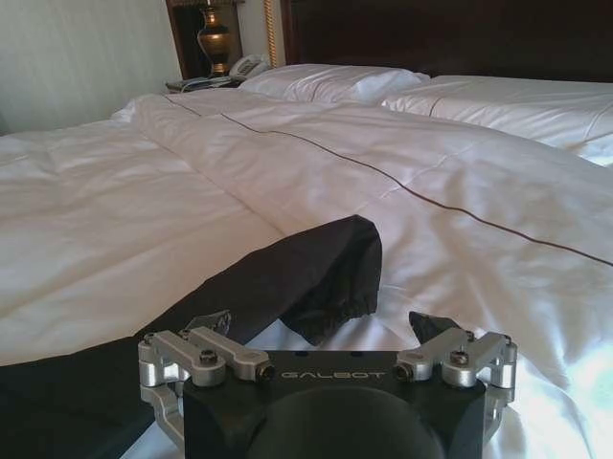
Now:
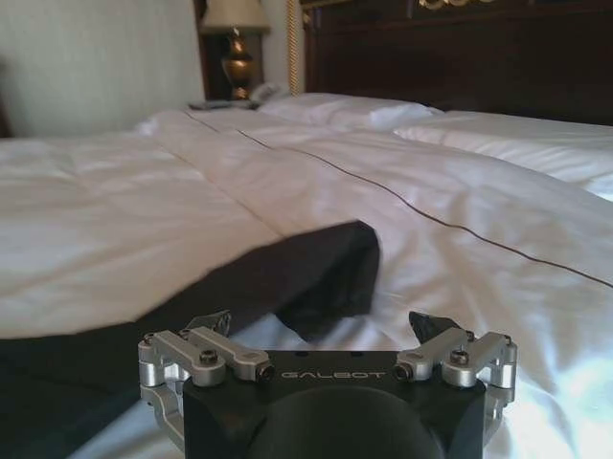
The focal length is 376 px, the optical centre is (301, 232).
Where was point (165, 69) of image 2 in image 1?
[137, 47]
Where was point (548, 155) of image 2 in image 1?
[541, 120]
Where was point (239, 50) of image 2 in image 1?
[214, 21]
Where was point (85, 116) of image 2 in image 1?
[59, 103]
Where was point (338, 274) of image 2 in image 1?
[339, 273]
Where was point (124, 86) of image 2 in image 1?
[96, 68]
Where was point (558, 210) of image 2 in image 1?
[557, 184]
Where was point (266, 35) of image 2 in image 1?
[241, 4]
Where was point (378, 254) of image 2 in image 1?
[379, 249]
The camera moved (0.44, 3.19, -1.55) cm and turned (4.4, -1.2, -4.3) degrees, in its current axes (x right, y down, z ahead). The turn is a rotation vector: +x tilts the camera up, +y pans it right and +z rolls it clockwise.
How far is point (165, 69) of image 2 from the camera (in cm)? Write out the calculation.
In image 1: (137, 47)
Lens distortion: small
With the camera's turn undone = (137, 47) rotated by (-4.4, 1.2, 4.3) degrees = (164, 72)
Shift in y = 72 - 69 = 3 px, too small to triangulate
Depth by eye ≈ 337.9 cm
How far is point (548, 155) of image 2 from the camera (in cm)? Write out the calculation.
In image 1: (541, 120)
Lens distortion: small
With the camera's turn undone = (541, 120) rotated by (-4.4, 1.2, 4.3) degrees = (554, 168)
Shift in y = 168 - 155 = 13 px
Pixels from centre = 168 - 232 = -64 px
Depth = (focal length · move down - pixels from centre · move ahead) / shift = (376 · 3.19 - (-64) · (-1.55)) / 13 = (1199.44 - 99.2) / 13 = 1100.24 / 13 = 84.6 cm
